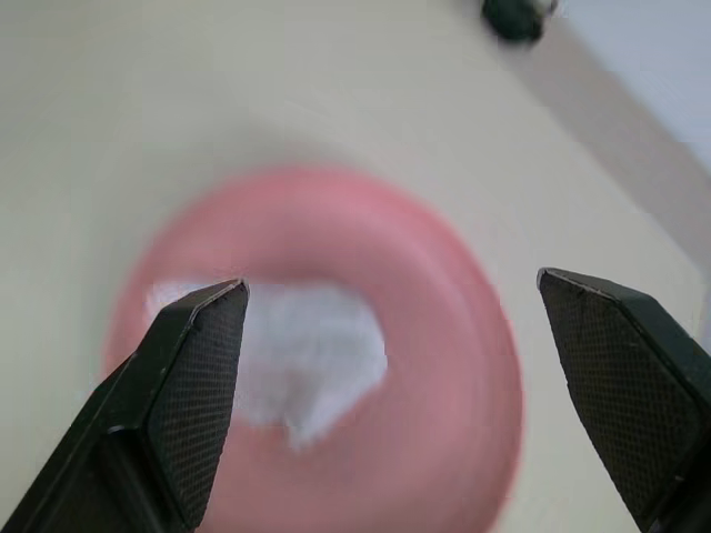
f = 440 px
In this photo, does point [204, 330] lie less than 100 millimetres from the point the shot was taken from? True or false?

true

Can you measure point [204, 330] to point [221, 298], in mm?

roughly 12 millimetres

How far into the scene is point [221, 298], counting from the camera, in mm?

roughly 87 millimetres

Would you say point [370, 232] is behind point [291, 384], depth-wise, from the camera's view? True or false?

true

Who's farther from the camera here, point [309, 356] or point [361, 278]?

point [361, 278]

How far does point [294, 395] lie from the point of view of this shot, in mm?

roughly 196 millimetres

